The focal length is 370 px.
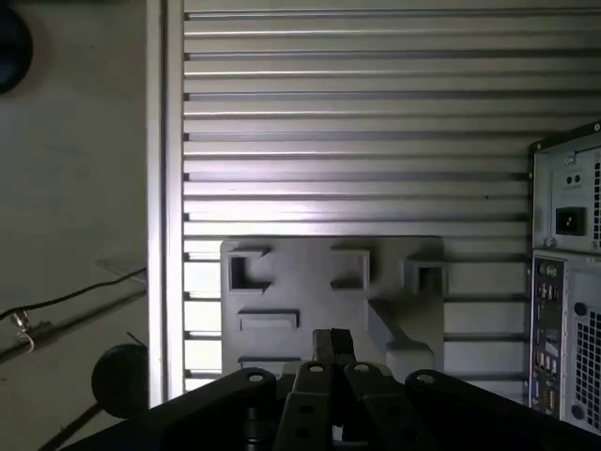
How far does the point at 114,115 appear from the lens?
117.6 cm

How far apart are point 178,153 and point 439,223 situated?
26.6 cm

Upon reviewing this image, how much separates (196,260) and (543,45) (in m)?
0.396

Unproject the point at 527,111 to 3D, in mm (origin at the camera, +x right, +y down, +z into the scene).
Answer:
(218, -114, 354)

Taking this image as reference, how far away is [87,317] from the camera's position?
575 mm

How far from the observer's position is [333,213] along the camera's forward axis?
0.365 m

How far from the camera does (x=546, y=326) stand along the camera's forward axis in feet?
1.077

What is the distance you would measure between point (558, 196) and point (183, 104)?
365mm

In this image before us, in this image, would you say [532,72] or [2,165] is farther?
[2,165]

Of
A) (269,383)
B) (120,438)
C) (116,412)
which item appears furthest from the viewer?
(116,412)

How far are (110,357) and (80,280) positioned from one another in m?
0.267

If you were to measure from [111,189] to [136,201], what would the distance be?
0.092 meters

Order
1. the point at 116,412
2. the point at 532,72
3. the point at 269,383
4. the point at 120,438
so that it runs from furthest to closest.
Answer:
the point at 116,412 > the point at 532,72 > the point at 269,383 > the point at 120,438

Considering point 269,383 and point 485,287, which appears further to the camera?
point 485,287

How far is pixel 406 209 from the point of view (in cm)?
36.2

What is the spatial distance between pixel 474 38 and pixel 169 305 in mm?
399

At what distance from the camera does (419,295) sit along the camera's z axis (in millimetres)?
359

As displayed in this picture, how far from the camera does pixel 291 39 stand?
36.1 centimetres

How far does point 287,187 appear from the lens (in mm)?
365

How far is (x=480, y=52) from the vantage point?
354 mm

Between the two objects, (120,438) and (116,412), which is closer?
(120,438)

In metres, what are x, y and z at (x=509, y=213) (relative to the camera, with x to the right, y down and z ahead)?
(0.203, -0.015, 0.359)

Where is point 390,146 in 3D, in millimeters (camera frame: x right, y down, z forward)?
(87, -81, 361)
